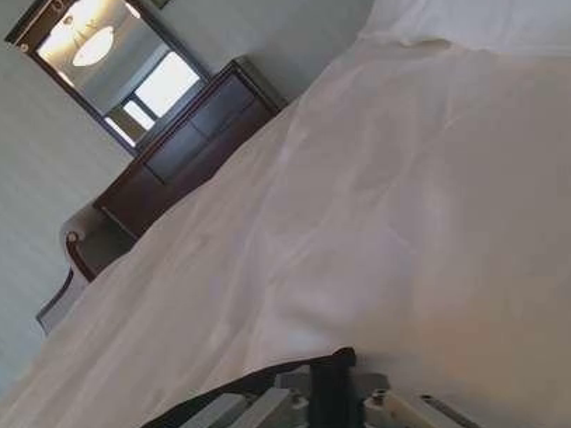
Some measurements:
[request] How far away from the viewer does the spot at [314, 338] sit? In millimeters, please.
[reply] 261 mm
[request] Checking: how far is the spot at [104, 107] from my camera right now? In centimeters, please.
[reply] 346.9 cm
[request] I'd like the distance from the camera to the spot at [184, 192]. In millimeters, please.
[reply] 3155 mm
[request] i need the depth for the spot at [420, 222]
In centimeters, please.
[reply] 26.1 cm
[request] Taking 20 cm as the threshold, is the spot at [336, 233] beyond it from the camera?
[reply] Yes
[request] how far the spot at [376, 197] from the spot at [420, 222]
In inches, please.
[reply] 3.9 in
